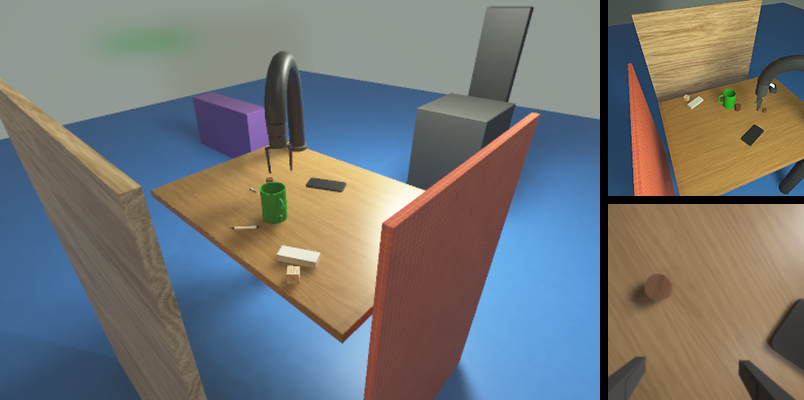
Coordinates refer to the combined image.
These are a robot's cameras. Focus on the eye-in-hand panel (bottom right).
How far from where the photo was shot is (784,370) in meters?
0.224

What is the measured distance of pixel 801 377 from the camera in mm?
226

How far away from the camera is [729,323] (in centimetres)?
21.5

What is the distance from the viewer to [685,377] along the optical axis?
0.214 meters

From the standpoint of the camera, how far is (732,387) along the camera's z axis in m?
0.220

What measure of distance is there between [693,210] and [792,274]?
138 millimetres

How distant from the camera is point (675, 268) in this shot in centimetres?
20.6

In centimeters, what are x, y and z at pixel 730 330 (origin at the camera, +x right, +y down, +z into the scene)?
(2.9, 3.4, 21.5)

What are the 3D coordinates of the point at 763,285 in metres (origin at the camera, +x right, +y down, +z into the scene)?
(0.067, -0.019, 0.216)

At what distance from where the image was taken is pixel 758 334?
21.8 cm

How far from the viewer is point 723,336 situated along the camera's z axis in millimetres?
215

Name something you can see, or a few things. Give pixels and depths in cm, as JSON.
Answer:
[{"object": "cylinder", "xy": [658, 287], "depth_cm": 18.5}]
